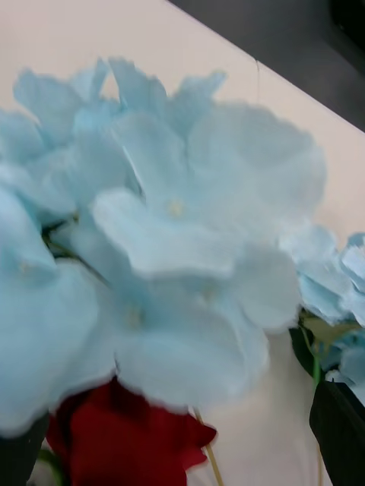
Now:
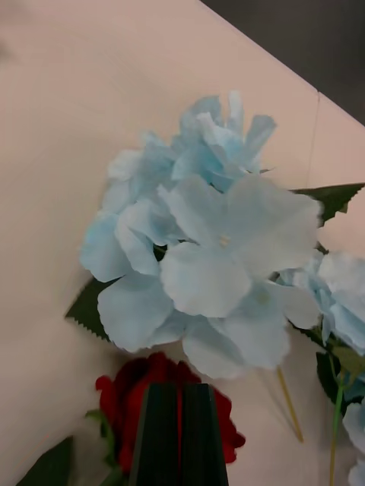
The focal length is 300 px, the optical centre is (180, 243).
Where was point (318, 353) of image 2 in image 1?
[290, 328]
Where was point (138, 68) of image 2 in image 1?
[54, 43]
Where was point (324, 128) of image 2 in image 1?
[268, 98]
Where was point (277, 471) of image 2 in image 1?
[265, 456]
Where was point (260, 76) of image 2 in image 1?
[194, 46]
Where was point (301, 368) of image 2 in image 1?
[276, 347]
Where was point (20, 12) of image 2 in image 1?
out of view
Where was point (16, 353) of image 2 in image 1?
out of view
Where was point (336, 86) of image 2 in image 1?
[277, 63]
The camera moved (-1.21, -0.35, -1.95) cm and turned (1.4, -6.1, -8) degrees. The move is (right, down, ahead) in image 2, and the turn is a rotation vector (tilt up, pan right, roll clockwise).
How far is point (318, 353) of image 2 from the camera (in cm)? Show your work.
In image 1: (290, 328)
Lens distortion: small
Without the rotation = (290, 328) rotated by (-1.4, 6.1, 8) degrees = (314, 358)
Parallax in y = 358 − 353 = 5 px, too small to triangulate
Estimated depth ≈ 28.0 cm
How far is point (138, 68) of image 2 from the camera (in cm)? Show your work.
In image 1: (54, 43)
Lens distortion: small
Without the rotation = (54, 43) rotated by (-1.4, 6.1, 8) degrees = (118, 47)
Parallax in y = 47 − 68 = -21 px
Pixels from centre = 47 − 243 = -196 px
Depth = (focal length × move down − pixels from centre × move ahead) / parallax = (300 × (-0.35) − (-196) × (-1.95)) / (-21) = (-105 − 382.2) / (-21) = -487.2 / (-21) = 23.2 cm
